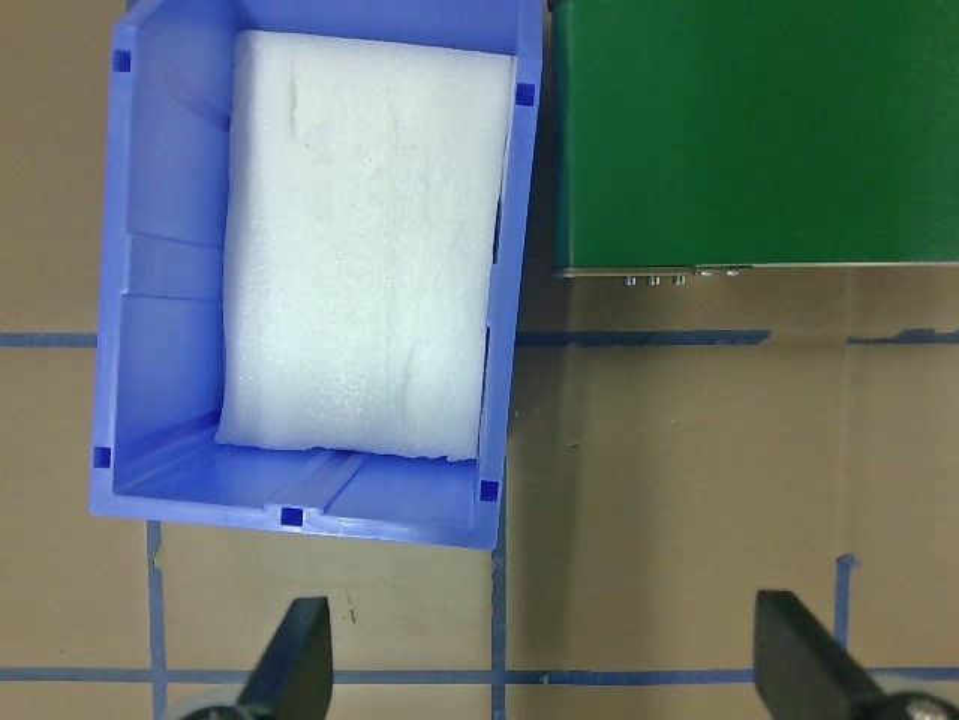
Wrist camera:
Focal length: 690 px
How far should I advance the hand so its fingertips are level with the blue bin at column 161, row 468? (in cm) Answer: Roughly 22 centimetres ahead of the tips.
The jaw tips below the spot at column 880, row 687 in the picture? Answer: No.
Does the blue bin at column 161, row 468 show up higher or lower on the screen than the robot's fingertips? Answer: In the photo, the blue bin at column 161, row 468 appears higher than the robot's fingertips.
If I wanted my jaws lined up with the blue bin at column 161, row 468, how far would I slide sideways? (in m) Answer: For the blue bin at column 161, row 468: 0.19 metres left.
